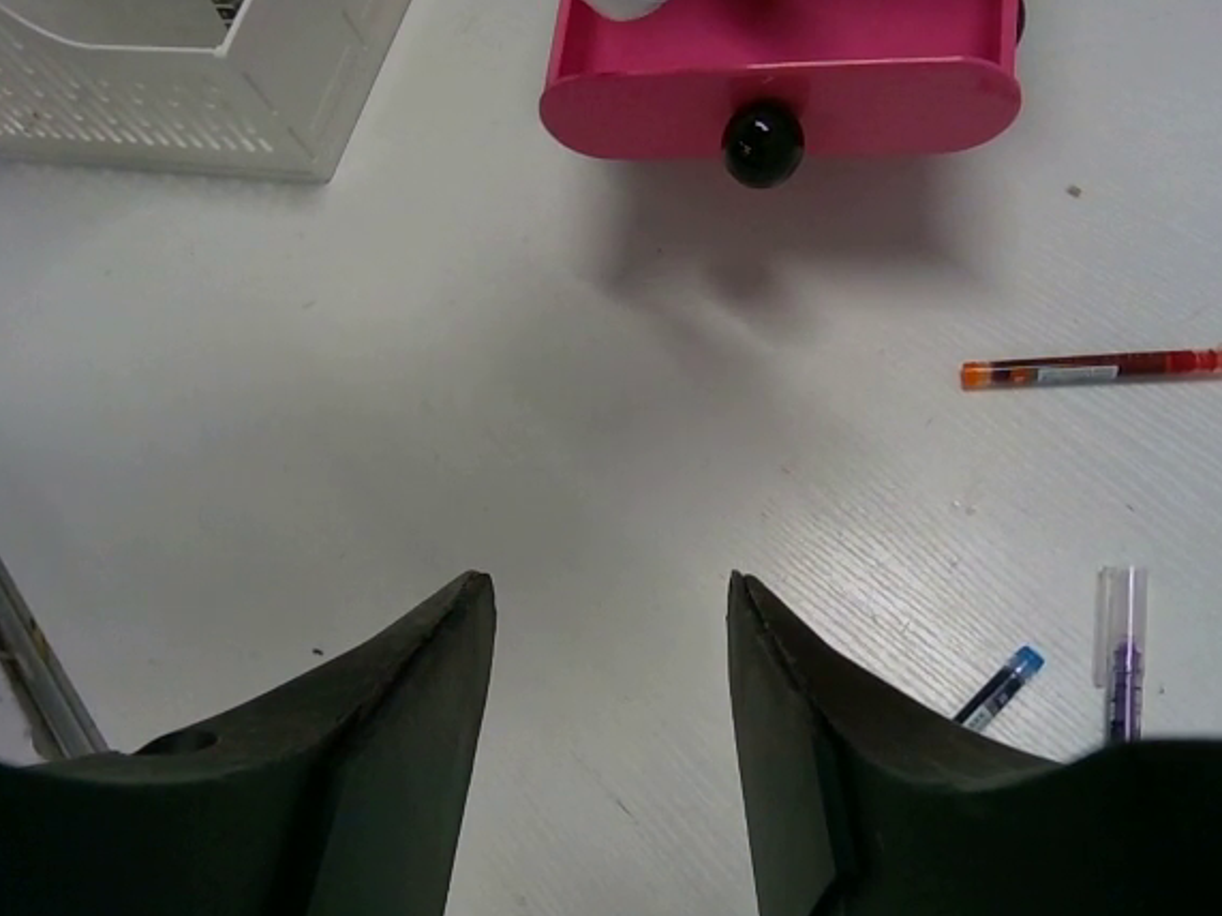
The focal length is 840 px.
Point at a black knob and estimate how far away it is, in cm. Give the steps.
Position in the image: (765, 140)
Endpoints: (764, 101), (764, 187)
Size in pixels = 187 - 101 = 86 px
Actual size ≈ 3.0 cm
Distance = focal length · actual size / size in pixels = 840 · 3.0 / 86 = 29.3 cm
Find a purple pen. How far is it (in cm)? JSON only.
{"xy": [1122, 585], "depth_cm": 30.8}
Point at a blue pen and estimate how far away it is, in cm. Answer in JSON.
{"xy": [994, 696], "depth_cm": 30.1}
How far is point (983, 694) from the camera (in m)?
0.303
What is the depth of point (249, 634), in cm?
38.1
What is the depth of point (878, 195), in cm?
38.9
